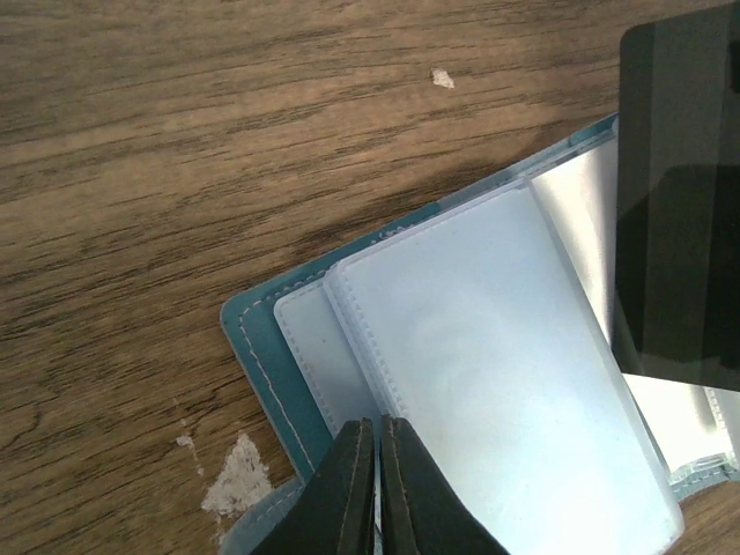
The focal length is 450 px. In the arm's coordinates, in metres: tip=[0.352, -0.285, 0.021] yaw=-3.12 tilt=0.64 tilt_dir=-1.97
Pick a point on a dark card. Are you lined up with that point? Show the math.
Dark card: at (676, 311)
Spot straight below the gripper: (364, 437)
Offset right in the picture ≈ 0.067 m
Offset up in the picture ≈ 0.028 m
Picture right, in the arm's axes = (cos(yaw), sin(yaw)) = (cos(-3.12), sin(-3.12)) = (-1.000, -0.022)
Picture up, in the arm's axes = (-sin(yaw), cos(yaw)) = (0.022, -1.000)
Move = offset right × picture right + offset up × picture up = 0.067 × (-1.000, -0.022) + 0.028 × (0.022, -1.000) = (-0.066, -0.029) m
Target = tip + move = (0.352, -0.285) + (-0.066, -0.029) = (0.286, -0.314) m
Distance to move = √((-0.066)² + (-0.029)²) = 0.072 m
Lined up (within 0.02 m)? 0.072 ≥ 0.02, so no
